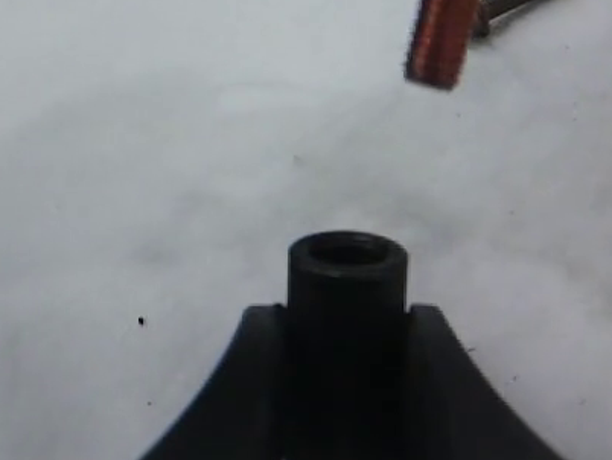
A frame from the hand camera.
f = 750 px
What distance separates the short black sleeve near x=347, y=287 from the camera in inches? Leave out the unit.

4.0

Please report the distance between the lens and pixel x=40, y=273. Use inches. Leave out the unit.

13.1

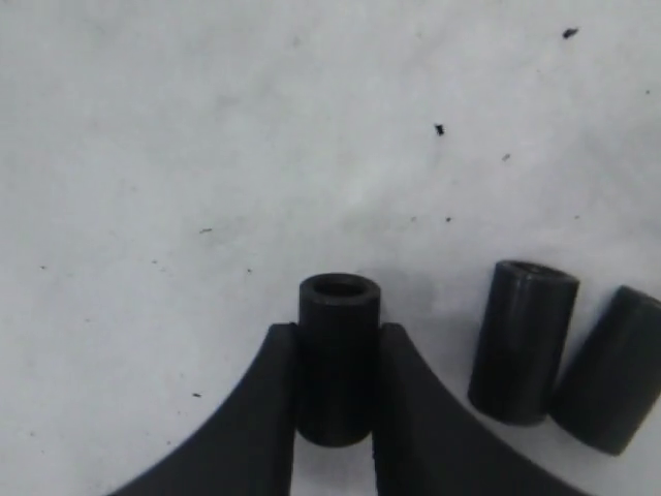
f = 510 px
What distance separates the upright black sleeve near x=340, y=350 from the camera in inches? Leave out the unit.

4.1

Please report the distance between the lens and pixel x=575, y=217. Use inches. Leave out the unit.

4.8

